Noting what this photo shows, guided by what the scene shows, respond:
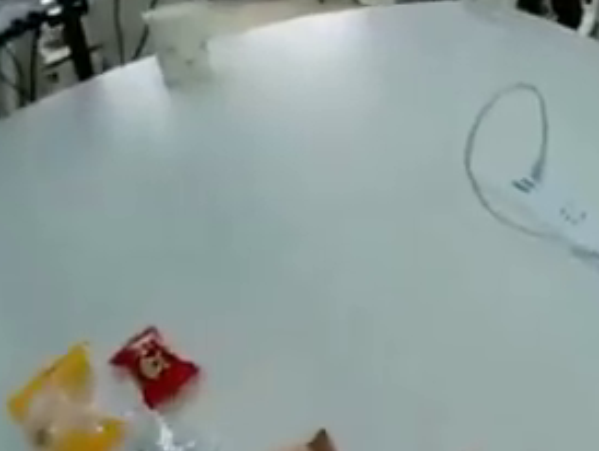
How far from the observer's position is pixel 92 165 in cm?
36.9

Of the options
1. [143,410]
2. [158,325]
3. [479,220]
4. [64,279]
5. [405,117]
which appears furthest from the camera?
[405,117]

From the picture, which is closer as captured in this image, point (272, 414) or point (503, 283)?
point (272, 414)

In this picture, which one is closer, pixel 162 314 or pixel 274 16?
pixel 162 314

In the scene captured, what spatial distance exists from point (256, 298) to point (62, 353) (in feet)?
0.37

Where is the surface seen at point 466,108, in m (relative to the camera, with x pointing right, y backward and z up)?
(0.157, -0.415, 0.116)

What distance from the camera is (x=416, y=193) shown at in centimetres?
30.9

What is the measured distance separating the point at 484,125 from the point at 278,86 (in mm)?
205

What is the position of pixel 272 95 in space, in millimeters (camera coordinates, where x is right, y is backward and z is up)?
(-27, -446, 129)

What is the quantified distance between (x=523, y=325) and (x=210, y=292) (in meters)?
0.17

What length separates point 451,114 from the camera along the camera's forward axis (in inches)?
15.85

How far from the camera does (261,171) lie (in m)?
0.34

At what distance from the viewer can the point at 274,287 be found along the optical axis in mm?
248

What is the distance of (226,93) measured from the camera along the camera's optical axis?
0.46 metres

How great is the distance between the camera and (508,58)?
54.9 centimetres

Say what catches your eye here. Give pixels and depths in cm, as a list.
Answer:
- white table (335,241): 27.5 cm
- yellow packet (57,412): 16.7 cm
- cup (178,36): 47.1 cm

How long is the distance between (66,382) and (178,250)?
0.11 metres

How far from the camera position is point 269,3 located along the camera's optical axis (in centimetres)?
407.8
